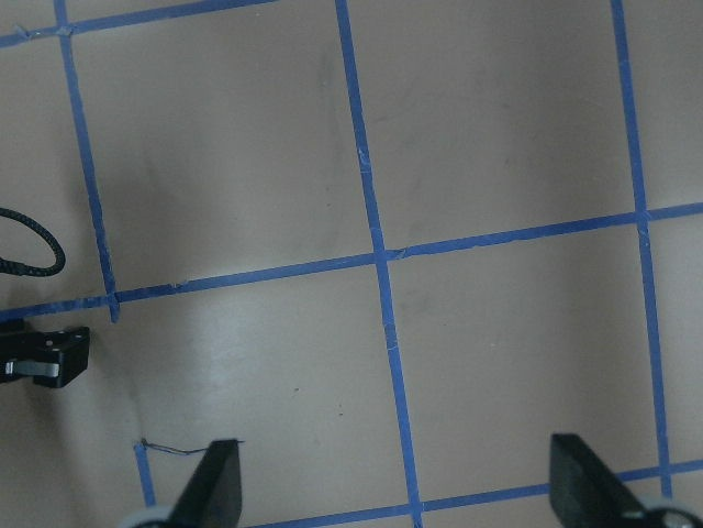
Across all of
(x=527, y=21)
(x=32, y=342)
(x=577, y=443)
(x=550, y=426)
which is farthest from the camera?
(x=550, y=426)

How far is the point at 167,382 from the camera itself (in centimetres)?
47.3

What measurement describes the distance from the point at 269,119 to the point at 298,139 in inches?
1.19

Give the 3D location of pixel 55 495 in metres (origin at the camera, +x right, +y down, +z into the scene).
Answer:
(-0.283, 0.220, 0.482)

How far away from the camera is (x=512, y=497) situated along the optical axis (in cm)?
48.4

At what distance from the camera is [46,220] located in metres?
0.458

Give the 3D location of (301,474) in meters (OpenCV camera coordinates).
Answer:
(-0.049, 0.198, 0.481)

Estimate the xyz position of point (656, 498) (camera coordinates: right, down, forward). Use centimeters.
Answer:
(28.9, 22.4, 48.4)

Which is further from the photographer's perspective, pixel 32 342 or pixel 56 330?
pixel 56 330

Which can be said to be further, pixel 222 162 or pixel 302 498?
pixel 302 498

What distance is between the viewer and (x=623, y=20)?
17.48 inches

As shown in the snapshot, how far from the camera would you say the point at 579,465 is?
125mm

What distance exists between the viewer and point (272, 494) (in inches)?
19.01

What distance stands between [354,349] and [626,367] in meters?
0.253

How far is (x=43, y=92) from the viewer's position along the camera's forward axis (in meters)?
0.448

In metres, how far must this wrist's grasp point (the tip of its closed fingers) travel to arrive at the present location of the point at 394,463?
0.347

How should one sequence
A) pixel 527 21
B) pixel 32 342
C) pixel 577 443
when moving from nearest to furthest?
pixel 577 443
pixel 32 342
pixel 527 21

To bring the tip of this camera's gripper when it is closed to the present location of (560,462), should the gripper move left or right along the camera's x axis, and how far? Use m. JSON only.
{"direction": "right", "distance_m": 0.044}

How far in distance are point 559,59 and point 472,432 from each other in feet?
1.131

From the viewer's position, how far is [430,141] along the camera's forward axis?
1.488 feet

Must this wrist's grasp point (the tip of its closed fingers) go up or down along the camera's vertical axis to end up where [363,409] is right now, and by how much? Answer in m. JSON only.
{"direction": "down", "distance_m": 0.078}

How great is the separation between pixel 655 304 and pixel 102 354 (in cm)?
50.9

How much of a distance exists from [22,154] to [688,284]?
0.612m

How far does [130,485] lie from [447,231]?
38.1 cm

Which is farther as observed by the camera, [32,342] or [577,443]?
[32,342]

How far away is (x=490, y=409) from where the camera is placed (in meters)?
0.476

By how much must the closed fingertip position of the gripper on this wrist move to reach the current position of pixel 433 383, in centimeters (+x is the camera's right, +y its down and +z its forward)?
(6.2, 5.3, 31.3)
